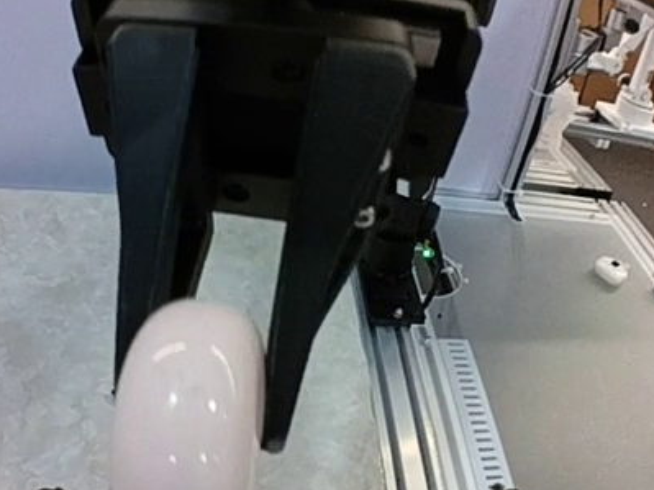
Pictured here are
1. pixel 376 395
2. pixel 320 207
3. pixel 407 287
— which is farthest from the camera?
pixel 407 287

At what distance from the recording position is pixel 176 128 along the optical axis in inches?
4.10

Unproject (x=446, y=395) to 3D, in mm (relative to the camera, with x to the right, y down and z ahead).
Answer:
(128, 158, 568)

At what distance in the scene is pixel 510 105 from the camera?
821 millimetres

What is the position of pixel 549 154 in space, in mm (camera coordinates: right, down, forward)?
(471, -187, 1105)

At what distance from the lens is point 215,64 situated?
0.389 feet

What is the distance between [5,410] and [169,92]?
49.1 centimetres

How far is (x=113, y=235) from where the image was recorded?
0.704 metres

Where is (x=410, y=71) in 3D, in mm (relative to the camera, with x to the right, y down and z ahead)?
(18, -36, 111)

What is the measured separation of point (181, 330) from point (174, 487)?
2.3cm

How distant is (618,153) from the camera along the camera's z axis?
3331 mm

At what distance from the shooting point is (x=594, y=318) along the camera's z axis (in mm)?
703

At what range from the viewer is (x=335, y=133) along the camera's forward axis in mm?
107

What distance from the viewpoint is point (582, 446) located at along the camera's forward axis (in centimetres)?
53.0

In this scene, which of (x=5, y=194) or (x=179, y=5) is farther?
(x=5, y=194)

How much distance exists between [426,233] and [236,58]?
57.5 centimetres

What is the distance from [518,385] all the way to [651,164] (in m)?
3.384

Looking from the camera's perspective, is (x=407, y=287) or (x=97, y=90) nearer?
(x=97, y=90)

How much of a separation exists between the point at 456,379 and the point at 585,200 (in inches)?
22.17

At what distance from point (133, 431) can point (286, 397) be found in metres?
0.033

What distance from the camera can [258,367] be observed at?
0.083m

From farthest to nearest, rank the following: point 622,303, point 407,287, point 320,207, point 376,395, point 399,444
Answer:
point 622,303, point 407,287, point 376,395, point 399,444, point 320,207

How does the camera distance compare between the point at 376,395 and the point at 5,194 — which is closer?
the point at 376,395
